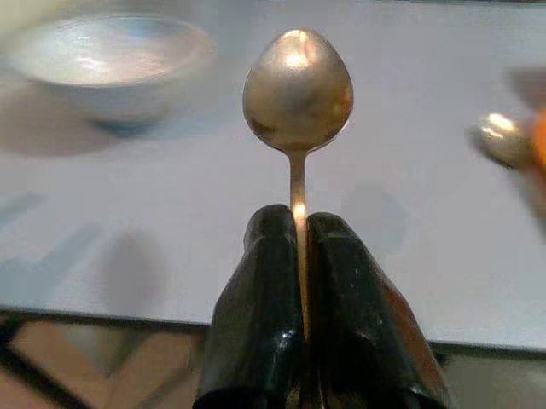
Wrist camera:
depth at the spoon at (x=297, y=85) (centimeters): 12
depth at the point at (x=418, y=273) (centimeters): 22
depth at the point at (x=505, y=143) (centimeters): 30
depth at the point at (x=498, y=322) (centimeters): 20
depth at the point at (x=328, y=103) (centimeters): 12
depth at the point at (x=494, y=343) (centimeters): 19
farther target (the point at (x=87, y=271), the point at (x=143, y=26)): point at (x=143, y=26)
